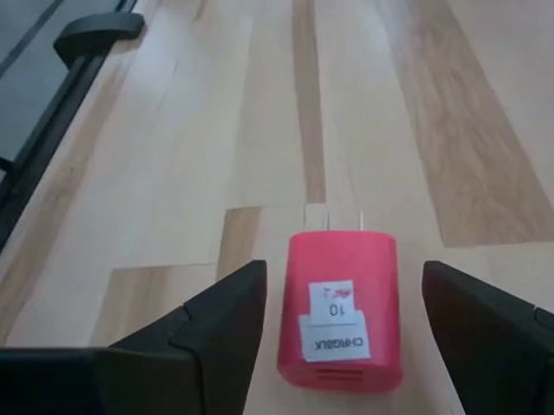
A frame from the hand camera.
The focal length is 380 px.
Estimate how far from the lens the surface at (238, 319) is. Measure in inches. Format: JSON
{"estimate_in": 3.1}
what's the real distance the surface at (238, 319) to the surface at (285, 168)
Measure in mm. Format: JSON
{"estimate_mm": 105}
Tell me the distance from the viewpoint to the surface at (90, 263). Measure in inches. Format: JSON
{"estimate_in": 6.3}
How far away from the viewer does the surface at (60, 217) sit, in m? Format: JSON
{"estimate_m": 0.178}
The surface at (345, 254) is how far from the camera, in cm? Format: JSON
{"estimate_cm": 10.4}
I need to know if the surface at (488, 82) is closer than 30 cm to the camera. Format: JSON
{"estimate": true}
